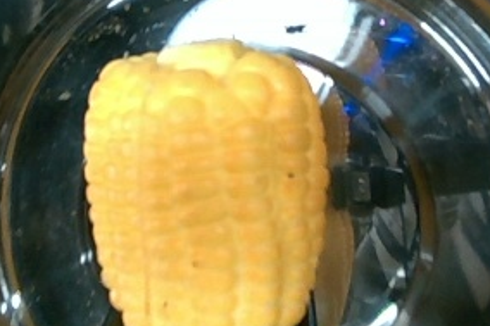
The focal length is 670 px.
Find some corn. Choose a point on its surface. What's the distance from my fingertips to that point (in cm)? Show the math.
Where the fingertips would meet: at (220, 319), depth: about 16.4 cm
Corn: at (204, 138), depth: about 11.7 cm
Forward = object depth - fingertip depth = 11.7 - 16.4 = -4.7 cm
Right of the fingertips: about 0.0 cm
Down from the fingertips: about -4.9 cm
Distance = sqrt(forward^2 + right^2 + down^2) = sqrt((-4.7)^2 + 0.0^2 + (-4.9)^2) = 6.8 cm
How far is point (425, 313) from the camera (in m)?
0.214
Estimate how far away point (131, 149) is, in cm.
11.8
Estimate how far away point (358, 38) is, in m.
0.206
